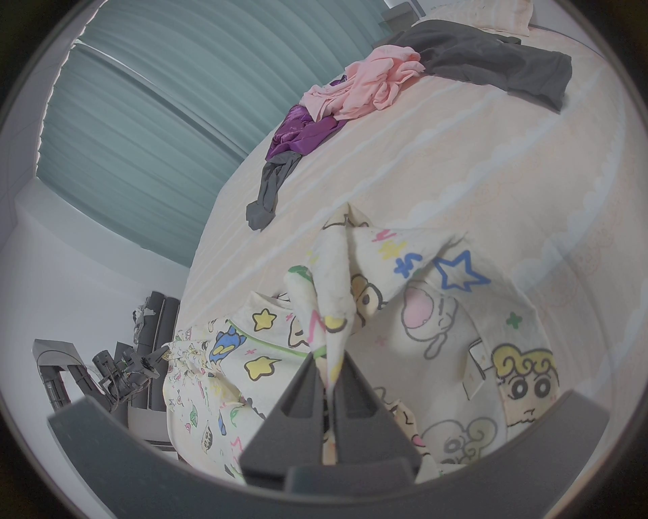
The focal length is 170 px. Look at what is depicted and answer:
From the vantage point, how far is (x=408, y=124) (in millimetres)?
169

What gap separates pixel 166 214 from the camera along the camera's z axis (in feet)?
4.536

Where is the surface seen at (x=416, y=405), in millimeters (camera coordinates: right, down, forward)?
(51, 79, 71)

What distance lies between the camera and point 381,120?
8.31 inches

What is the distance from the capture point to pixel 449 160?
0.387 feet

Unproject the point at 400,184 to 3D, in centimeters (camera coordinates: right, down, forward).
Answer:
(6.9, -6.7, 14.2)

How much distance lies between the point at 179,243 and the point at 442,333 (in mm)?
2366

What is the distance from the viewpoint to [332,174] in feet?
0.728

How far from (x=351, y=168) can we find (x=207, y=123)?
1.496 meters

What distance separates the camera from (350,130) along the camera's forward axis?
25.2 centimetres

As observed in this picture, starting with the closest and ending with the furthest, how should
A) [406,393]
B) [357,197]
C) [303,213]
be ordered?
1. [406,393]
2. [357,197]
3. [303,213]

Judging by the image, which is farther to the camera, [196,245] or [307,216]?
[196,245]

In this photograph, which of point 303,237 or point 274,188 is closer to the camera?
point 303,237

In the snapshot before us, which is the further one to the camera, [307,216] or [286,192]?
[286,192]

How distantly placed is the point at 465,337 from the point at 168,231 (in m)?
2.325

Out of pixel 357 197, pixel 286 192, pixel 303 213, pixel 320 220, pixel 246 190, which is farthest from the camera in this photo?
pixel 246 190

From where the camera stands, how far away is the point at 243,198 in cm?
48.3

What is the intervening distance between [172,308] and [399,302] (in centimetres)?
226.3

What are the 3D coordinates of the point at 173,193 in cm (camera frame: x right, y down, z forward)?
(-141.7, -62.9, 127.6)

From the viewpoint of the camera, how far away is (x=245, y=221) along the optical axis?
1.202ft

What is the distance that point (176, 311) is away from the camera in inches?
60.31

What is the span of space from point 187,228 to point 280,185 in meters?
1.897

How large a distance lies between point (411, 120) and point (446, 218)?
16.3 centimetres
